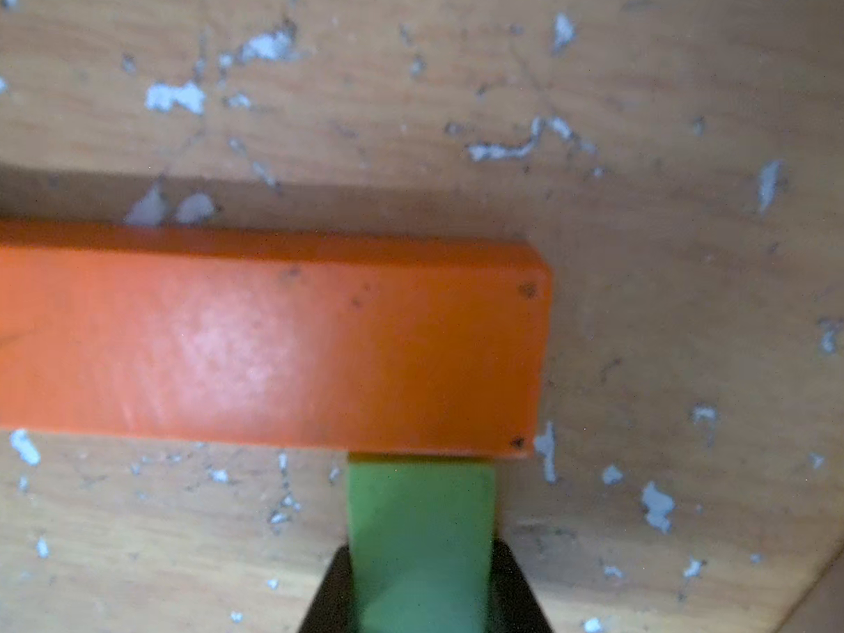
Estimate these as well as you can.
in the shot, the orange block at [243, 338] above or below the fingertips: above
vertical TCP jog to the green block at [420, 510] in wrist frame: up by 2.3 centimeters
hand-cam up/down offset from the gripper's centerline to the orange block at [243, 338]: up by 5.4 centimeters
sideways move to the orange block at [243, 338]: left by 2.5 centimeters
